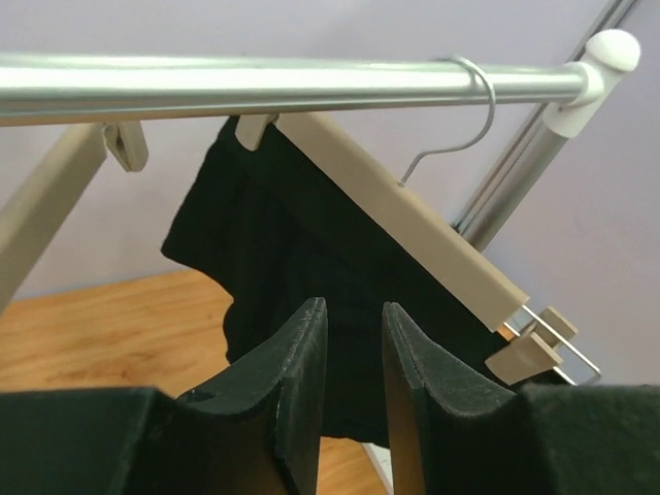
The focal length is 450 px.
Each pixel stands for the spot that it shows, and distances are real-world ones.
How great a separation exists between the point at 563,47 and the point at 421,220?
0.674 m

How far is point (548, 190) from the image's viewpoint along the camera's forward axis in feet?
2.819

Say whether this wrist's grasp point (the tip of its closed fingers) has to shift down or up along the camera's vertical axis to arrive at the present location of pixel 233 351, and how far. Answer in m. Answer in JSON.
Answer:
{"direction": "down", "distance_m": 0.083}

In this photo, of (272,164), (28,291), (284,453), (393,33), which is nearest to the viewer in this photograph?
(284,453)

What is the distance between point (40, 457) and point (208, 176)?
332mm

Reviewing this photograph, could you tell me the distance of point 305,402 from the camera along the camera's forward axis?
0.103 meters

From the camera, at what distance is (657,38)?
658 mm

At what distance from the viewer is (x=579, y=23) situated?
69.9cm

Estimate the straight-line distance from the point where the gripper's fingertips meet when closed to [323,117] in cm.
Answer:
16.0

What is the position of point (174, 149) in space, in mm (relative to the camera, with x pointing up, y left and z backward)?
(121, 191, -560)

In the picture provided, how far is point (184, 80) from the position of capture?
140mm

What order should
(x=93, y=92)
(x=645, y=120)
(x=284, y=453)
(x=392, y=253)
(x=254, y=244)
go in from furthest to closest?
(x=645, y=120) > (x=254, y=244) > (x=392, y=253) > (x=93, y=92) > (x=284, y=453)

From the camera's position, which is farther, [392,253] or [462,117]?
[462,117]

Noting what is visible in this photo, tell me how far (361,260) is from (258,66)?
0.512 feet

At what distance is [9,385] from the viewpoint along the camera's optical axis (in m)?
0.562

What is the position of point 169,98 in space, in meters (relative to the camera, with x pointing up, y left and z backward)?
(0.046, 0.049, -0.140)

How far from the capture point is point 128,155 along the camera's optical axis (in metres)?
0.261

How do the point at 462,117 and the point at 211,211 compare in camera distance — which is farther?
the point at 462,117

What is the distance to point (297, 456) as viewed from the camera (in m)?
0.091

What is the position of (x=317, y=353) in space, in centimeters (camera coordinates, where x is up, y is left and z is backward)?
(-3.0, 0.4, -12.5)

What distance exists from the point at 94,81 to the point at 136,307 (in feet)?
1.989

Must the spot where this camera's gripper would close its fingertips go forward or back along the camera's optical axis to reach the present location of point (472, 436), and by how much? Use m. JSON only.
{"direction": "back", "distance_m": 0.103}

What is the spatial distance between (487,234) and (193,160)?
39.1cm

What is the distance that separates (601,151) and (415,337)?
819 mm

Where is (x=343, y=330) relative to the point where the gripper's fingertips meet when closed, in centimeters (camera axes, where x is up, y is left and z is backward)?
(-4.3, -0.4, -18.8)

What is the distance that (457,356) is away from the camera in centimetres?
26.2
